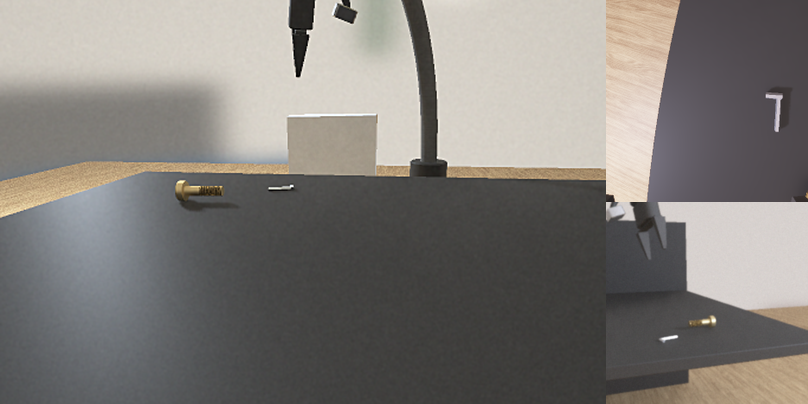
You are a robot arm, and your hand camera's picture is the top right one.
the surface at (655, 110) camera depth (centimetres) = 131
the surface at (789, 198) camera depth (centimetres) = 37
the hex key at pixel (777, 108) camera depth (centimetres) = 32
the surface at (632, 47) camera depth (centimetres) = 123
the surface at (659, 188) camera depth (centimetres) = 44
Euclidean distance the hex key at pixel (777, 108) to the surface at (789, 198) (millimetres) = 159
